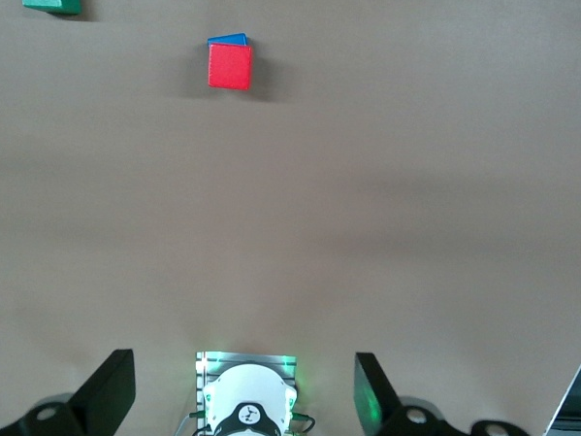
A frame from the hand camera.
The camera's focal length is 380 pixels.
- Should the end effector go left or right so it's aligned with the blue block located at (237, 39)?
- left
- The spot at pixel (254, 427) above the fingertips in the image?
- no
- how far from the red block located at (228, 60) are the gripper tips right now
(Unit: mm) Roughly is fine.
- 385 millimetres
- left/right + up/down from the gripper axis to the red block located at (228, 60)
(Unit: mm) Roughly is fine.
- left: 40 millimetres, up: 222 millimetres
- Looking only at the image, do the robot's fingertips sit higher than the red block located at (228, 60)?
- no
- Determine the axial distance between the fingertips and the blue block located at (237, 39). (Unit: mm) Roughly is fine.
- 348 millimetres
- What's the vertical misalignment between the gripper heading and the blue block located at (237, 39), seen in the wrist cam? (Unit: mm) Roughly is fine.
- up: 259 millimetres
